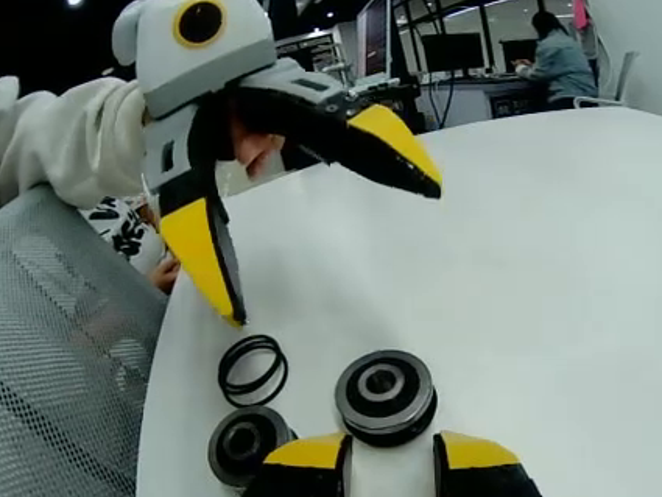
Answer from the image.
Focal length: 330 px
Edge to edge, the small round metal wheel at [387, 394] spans 4.0 centimeters.
